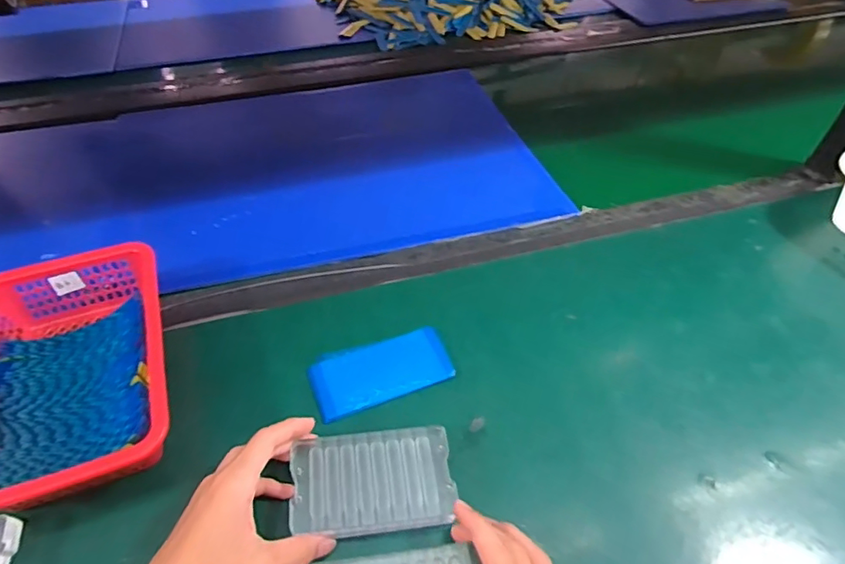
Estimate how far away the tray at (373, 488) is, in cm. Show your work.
Endpoints: (289, 502), (456, 486)
True size ≈ 12.6 cm
Size in the image = sqrt((456 - 289)^2 + (502 - 486)^2) = 168 px
Focal length ≈ 520 px
Distance = focal length * true size / size in the image = 520 * 12.6 / 168 = 39.0 cm
